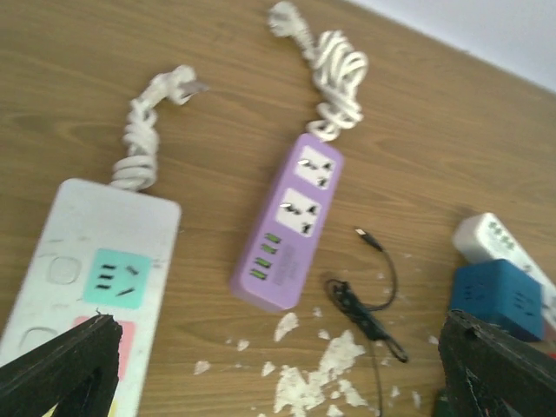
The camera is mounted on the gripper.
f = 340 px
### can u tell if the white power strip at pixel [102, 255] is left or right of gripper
left

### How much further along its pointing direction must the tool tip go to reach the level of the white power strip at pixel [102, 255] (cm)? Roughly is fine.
11

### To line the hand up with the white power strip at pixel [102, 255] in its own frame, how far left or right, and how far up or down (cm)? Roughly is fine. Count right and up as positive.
[-11, -5]

